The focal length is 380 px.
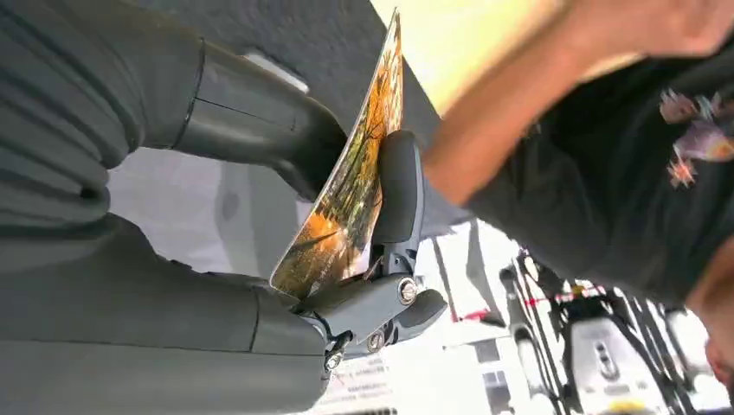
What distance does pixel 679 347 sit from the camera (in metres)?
1.31

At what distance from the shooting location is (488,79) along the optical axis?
0.46 meters

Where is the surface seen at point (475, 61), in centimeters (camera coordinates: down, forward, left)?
(-17.7, 44.5, -12.9)

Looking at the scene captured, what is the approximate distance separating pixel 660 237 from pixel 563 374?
1.16 metres

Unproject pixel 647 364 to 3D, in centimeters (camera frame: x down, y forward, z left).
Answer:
(55.0, 131.8, -99.4)

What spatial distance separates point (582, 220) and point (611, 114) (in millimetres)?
199

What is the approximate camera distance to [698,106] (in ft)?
1.87

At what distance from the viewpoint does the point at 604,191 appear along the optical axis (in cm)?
57.1

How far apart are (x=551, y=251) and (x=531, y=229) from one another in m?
0.05

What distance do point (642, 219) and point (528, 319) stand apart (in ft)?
3.69

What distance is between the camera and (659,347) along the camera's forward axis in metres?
1.34

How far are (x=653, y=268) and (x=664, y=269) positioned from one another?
1.5cm

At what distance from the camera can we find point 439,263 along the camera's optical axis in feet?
11.36

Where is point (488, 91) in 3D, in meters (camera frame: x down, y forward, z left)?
(-0.148, 0.463, -0.150)

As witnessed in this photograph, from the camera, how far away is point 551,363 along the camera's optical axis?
1489mm

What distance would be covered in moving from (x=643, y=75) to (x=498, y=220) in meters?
0.34

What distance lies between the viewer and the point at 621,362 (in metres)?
1.34

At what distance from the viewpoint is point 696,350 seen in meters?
1.28
